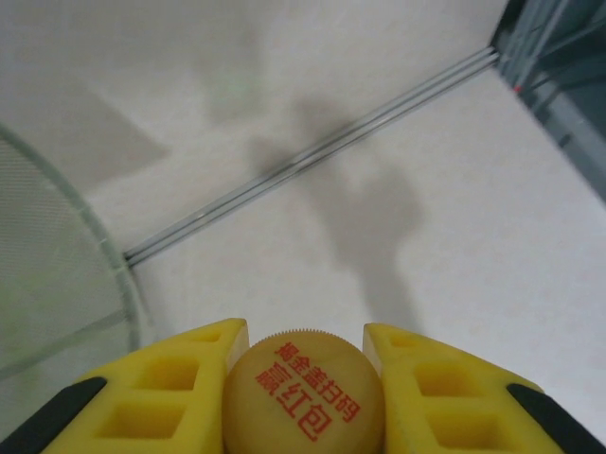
the spot at pixel (x=279, y=248) camera depth: 32.6 inches
the spot at pixel (x=154, y=276) ↔ the spot at pixel (x=124, y=21) distance: 24.4 inches
depth offset the spot at pixel (x=154, y=276) relative to the spot at pixel (x=124, y=21): 19.2 inches
